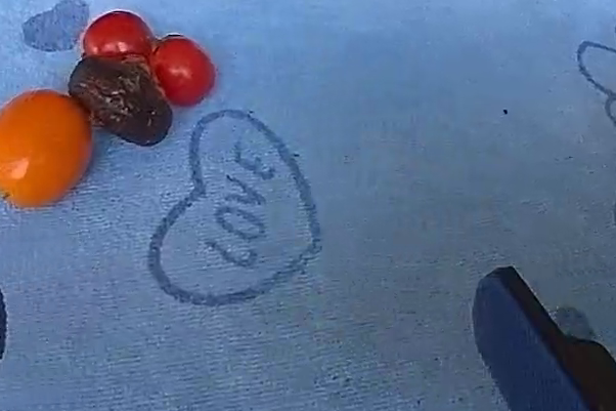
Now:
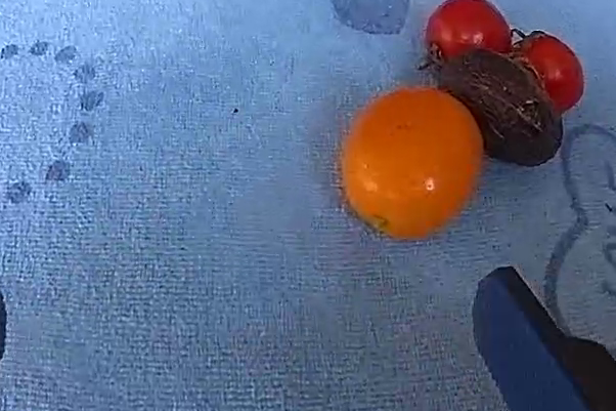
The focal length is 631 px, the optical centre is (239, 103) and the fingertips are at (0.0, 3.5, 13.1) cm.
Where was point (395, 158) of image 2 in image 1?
[6, 146]
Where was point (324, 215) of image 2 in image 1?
out of view
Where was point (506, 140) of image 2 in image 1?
[106, 126]
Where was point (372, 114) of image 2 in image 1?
[0, 114]
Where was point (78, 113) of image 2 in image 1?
out of view
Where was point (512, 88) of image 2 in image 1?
[101, 83]
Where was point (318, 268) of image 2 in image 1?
out of view
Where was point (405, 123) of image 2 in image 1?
[16, 118]
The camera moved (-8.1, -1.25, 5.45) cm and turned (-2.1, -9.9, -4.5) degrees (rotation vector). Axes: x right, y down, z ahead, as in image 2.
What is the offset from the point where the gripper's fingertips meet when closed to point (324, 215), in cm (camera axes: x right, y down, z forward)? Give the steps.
Match in image 1: out of view, so can't triangulate
Estimated depth: about 16.9 cm
Right of the camera = (x - centre x) * depth / focal length = (324 - 239) * 16.9 / 631 = 2.3 cm
Down from the camera = (y - centre y) * depth / focal length = (215 - 103) * 16.9 / 631 = 3.0 cm
Offset = (right, down, depth) - fingertips = (2.3, 3.0, 16.9) - (0.0, 3.5, 13.1) = (2.3, -0.5, 3.8) cm
Is that point where the fingertips would close? no
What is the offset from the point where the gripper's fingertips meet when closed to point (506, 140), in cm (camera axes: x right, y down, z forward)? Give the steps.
Match in image 1: (106, 126)
Lens distortion: large, but it has little effect on this depth
Corrected for the turn = (106, 126) rotated by (2.1, 9.9, 4.5) degrees = (216, 97)
Disparity in x = 216 - 506 = -290 px
Pixels from centre = 216 - 239 = -23 px
Depth = (focal length * move right - pixels from centre * move ahead) / disparity = (631 * (-8.1) - (-23) * 5.45) / (-290) = (-5111.1 - (-125.35)) / (-290) = -4985.75 / (-290) = 17.2 cm
Right of the camera: about 7.8 cm
Down from the camera: about 1.1 cm
Offset = (right, down, depth) - fingertips = (7.8, 1.1, 17.2) - (0.0, 3.5, 13.1) = (7.8, -2.4, 4.1) cm
Is that point where the fingertips would close? no
